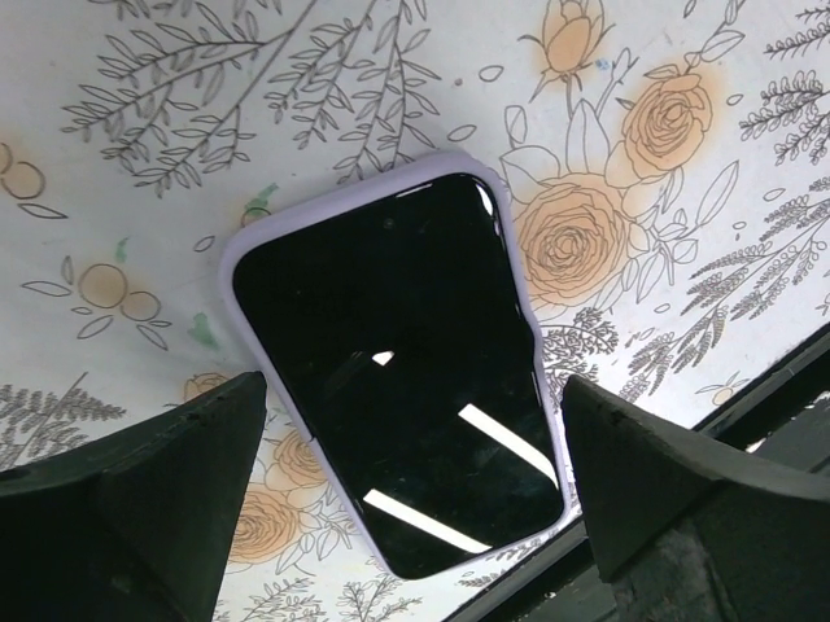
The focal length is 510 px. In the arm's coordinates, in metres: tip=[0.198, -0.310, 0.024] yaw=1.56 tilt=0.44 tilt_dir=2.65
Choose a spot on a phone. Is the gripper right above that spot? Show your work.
Phone: at (376, 297)
Going straight down, the gripper lands at: (410, 381)
Gap right in the picture ≈ -0.009 m
Gap up in the picture ≈ 0.028 m
Picture right, in the arm's axes = (cos(yaw), sin(yaw)) = (cos(1.56), sin(1.56)) = (0.011, 1.000)
Picture up, in the arm's axes = (-sin(yaw), cos(yaw)) = (-1.000, 0.011)
Move = gap right × picture right + gap up × picture up = -0.009 × (0.011, 1.000) + 0.028 × (-1.000, 0.011) = (-0.028, -0.009) m
Goal = tip + move = (0.198, -0.310) + (-0.028, -0.009) = (0.170, -0.319) m
Length of the move = √((-0.028)² + (-0.009)²) = 0.029 m
Lined up (within 0.02 m)? 0.029 ≥ 0.02, so no
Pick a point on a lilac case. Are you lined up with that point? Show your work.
Lilac case: at (438, 165)
Going straight down, the gripper lands at: (410, 381)
Gap right in the picture ≈ 0.007 m
Gap up in the picture ≈ 0.061 m
Picture right, in the arm's axes = (cos(yaw), sin(yaw)) = (cos(1.56), sin(1.56)) = (0.011, 1.000)
Picture up, in the arm's axes = (-sin(yaw), cos(yaw)) = (-1.000, 0.011)
Move = gap right × picture right + gap up × picture up = 0.007 × (0.011, 1.000) + 0.061 × (-1.000, 0.011) = (-0.061, 0.008) m
Goal = tip + move = (0.198, -0.310) + (-0.061, 0.008) = (0.137, -0.302) m
Length of the move = √((-0.061)² + 0.008²) = 0.062 m
Lined up (within 0.02 m)? 0.062 ≥ 0.02, so no
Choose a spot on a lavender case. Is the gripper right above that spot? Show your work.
Lavender case: at (396, 182)
Going straight down, the gripper lands at: (410, 381)
Gap right in the picture ≈ -0.004 m
Gap up in the picture ≈ 0.058 m
Picture right, in the arm's axes = (cos(yaw), sin(yaw)) = (cos(1.56), sin(1.56)) = (0.011, 1.000)
Picture up, in the arm's axes = (-sin(yaw), cos(yaw)) = (-1.000, 0.011)
Move = gap right × picture right + gap up × picture up = -0.004 × (0.011, 1.000) + 0.058 × (-1.000, 0.011) = (-0.058, -0.003) m
Goal = tip + move = (0.198, -0.310) + (-0.058, -0.003) = (0.140, -0.313) m
Length of the move = √((-0.058)² + (-0.003)²) = 0.058 m
Lined up (within 0.02 m)? 0.058 ≥ 0.02, so no
